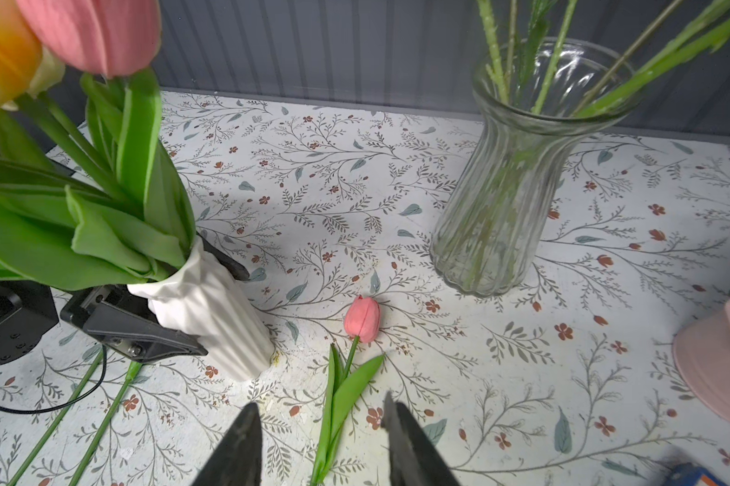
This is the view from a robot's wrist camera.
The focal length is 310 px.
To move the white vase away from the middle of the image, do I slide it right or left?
left

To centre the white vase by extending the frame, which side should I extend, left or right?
left

